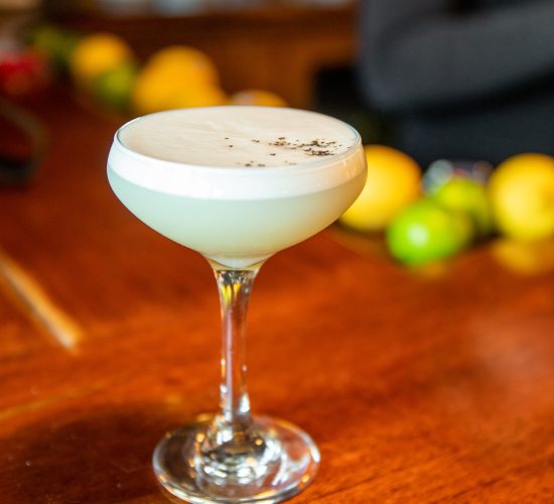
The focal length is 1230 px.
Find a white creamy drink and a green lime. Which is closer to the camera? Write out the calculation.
White creamy drink: at (237, 176), depth ≈ 44.9 cm
Green lime: at (428, 233), depth ≈ 71.0 cm
Compare the depths: 44.9 < 71.0
Answer: white creamy drink
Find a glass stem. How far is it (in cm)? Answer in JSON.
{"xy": [234, 355], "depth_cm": 52.5}
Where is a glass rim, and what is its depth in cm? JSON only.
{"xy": [241, 169], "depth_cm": 44.9}
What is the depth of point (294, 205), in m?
0.462
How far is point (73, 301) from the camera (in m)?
0.648
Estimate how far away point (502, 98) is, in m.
1.141
